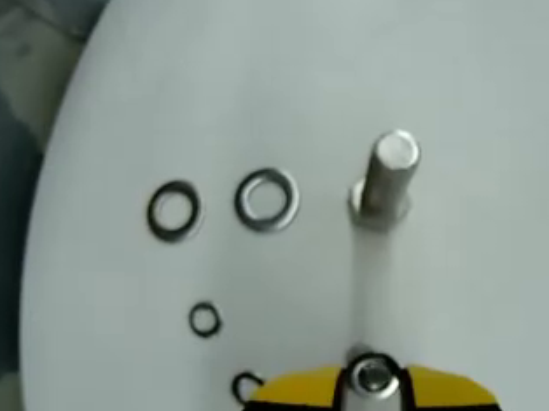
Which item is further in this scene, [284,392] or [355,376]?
[355,376]

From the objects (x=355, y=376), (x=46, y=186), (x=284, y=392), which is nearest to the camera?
(x=284, y=392)

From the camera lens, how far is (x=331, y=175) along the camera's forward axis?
20.1cm

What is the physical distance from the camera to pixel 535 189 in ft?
0.586

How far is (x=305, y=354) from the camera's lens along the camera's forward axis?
0.174 m

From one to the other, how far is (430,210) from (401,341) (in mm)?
72

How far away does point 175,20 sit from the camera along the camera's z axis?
0.263 metres

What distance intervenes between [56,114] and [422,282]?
0.953 ft

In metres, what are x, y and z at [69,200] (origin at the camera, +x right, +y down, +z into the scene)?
(-0.142, -0.004, 0.226)

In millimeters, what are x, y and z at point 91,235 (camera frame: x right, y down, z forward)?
(-117, 18, 214)

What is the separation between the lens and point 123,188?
0.723 ft

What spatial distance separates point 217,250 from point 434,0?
238 millimetres

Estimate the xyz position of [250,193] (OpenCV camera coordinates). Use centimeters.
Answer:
(-1.3, -0.7, 20.5)

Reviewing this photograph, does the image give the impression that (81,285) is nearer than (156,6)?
Yes

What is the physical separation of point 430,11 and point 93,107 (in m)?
0.260

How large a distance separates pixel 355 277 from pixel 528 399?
119 mm

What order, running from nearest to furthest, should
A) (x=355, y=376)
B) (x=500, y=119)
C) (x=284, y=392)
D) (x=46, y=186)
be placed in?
(x=284, y=392) → (x=355, y=376) → (x=500, y=119) → (x=46, y=186)

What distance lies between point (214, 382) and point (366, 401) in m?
0.078

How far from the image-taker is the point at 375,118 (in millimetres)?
208

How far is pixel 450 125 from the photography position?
7.87 inches

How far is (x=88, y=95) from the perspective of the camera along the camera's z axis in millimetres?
253

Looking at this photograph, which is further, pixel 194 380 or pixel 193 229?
pixel 193 229

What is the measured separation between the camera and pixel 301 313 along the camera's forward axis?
0.180 meters
